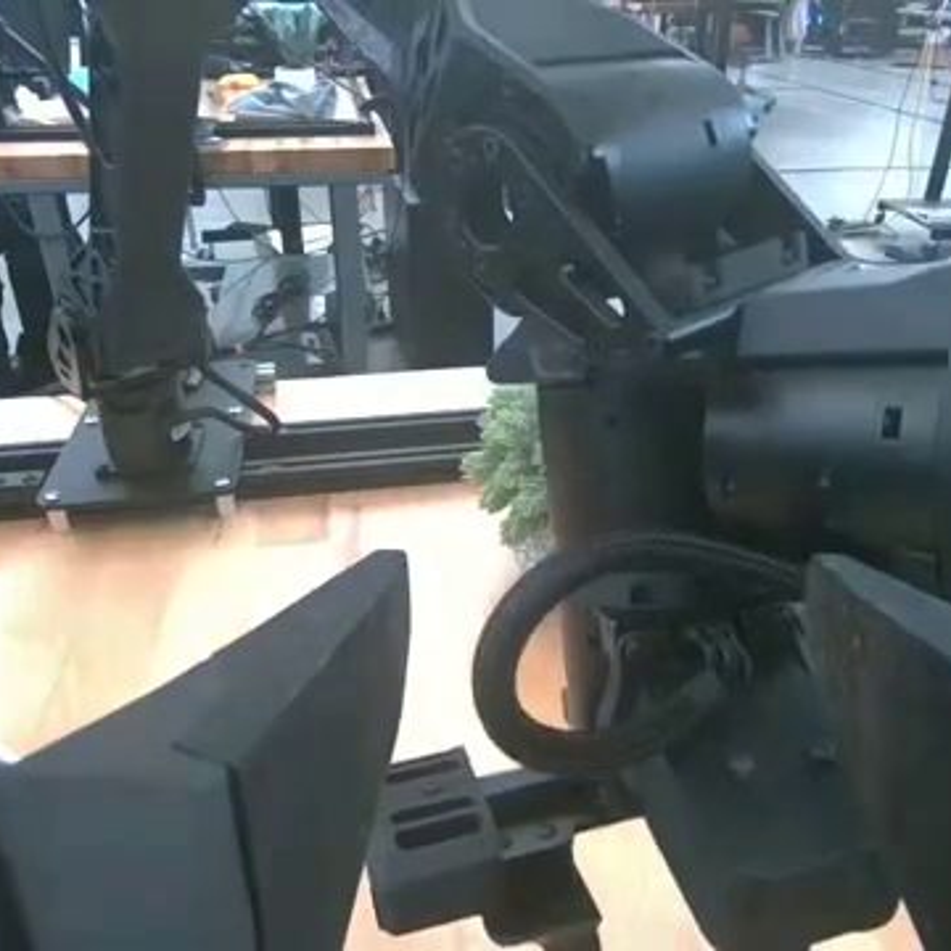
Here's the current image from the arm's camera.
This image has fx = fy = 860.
Measured along the approach axis, the fingertips are short of the potted plant at (505, 463) by 33.8 centimeters.
The lateral correction needed for the potted plant at (505, 463) is to the left.
